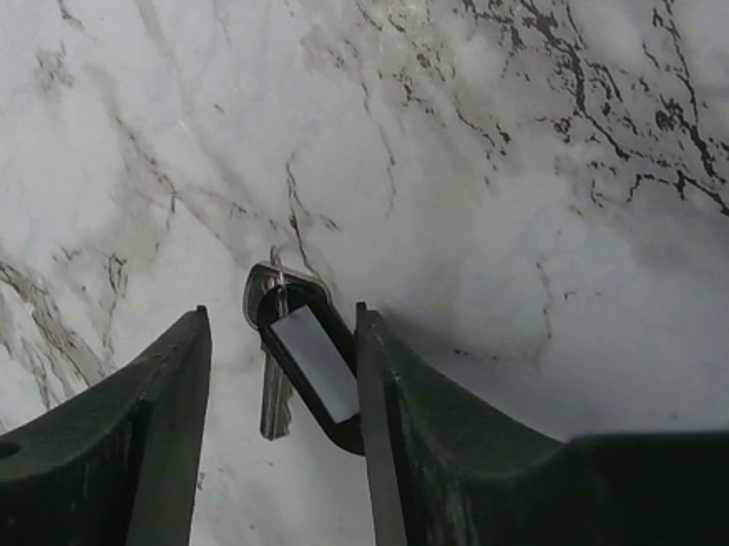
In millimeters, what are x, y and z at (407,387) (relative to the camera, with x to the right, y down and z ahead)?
(6, 17, 100)

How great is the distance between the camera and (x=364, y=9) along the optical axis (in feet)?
0.426

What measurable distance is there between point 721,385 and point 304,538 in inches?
4.68

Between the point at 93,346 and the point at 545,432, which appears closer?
the point at 545,432

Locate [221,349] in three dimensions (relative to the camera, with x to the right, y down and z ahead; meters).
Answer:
(-0.040, 0.021, 0.180)

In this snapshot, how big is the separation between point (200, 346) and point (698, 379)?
0.095 m

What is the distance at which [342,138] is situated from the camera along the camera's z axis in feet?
0.466

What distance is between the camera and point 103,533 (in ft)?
0.232

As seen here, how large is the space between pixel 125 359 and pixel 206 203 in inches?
2.65

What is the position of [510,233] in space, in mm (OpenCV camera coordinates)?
(29, -8, 133)

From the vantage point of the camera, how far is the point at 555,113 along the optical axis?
0.121 meters

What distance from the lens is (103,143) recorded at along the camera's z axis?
0.176 m

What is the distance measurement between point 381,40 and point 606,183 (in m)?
0.052

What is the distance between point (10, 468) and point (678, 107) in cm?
11.1

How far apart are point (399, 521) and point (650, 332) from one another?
0.224 feet

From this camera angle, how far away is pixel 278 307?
0.163m

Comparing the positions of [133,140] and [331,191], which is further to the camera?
[133,140]

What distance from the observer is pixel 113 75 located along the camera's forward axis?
0.544 ft

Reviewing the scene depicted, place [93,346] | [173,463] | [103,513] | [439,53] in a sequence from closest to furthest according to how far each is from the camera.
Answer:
[103,513]
[173,463]
[439,53]
[93,346]

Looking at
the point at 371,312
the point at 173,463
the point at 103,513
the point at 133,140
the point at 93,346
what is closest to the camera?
the point at 103,513

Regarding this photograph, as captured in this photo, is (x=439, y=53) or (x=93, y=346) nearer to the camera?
(x=439, y=53)

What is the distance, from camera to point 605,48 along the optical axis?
0.374 ft

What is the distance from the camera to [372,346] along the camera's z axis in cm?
12.3
